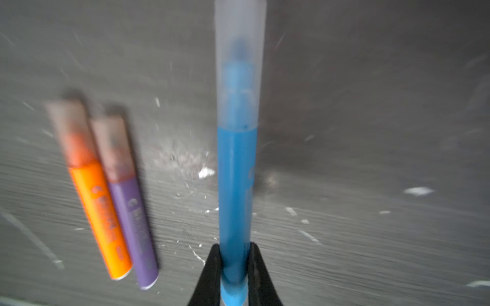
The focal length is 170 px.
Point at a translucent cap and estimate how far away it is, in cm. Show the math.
Location: (109, 126)
Edges: (106, 117), (122, 180)
Size in the image = √((122 - 106)² + (180 - 117)²) = 65 px
Physical size ≈ 3.6 cm
Distance = focal length · physical size / size in the image = 170 · 3.6 / 65 = 9.4 cm
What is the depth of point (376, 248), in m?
0.127
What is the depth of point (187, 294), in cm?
16.3
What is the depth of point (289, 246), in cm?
13.3
